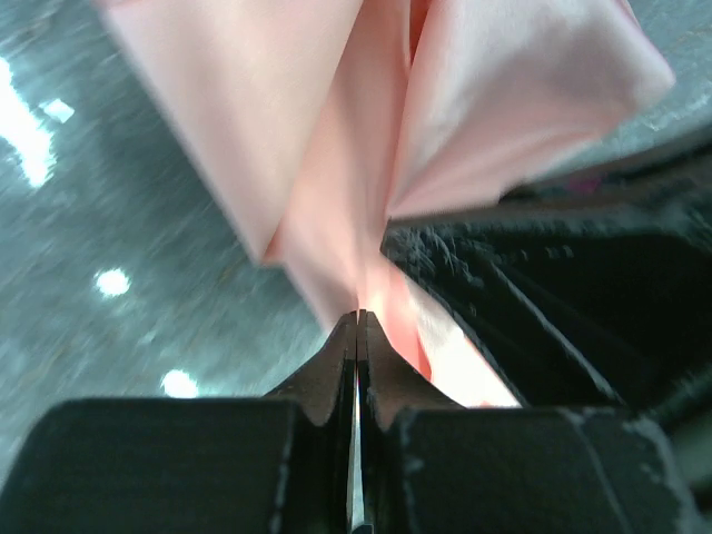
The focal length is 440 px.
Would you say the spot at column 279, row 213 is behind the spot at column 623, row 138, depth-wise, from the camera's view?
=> No.
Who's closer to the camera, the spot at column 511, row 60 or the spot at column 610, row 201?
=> The spot at column 610, row 201.
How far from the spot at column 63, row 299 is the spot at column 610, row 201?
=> Approx. 0.134 m.
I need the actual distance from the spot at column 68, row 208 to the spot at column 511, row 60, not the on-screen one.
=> Approx. 0.134 m.
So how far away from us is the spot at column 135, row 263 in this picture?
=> Approx. 0.120 m.
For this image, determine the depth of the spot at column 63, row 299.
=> Approx. 0.117 m.
